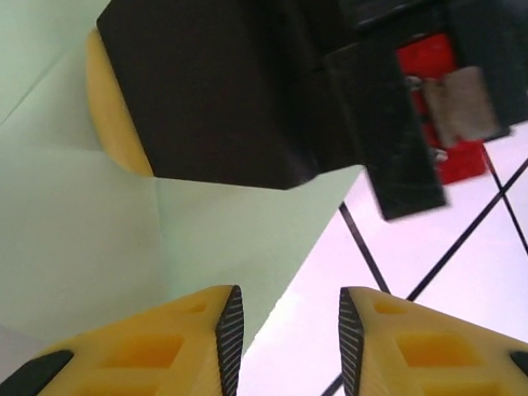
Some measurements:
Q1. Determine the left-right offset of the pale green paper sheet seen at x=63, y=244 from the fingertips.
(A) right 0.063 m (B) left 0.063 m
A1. (B) left 0.063 m

